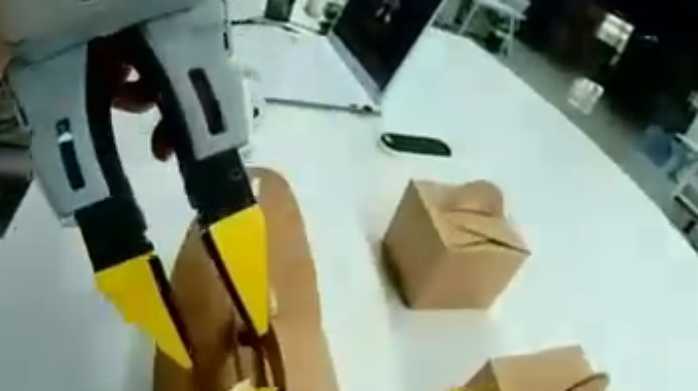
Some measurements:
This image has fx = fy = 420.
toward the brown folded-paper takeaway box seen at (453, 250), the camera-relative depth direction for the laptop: closer
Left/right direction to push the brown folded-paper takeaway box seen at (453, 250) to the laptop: left.
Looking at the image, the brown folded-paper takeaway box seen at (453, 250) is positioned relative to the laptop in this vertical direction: down.
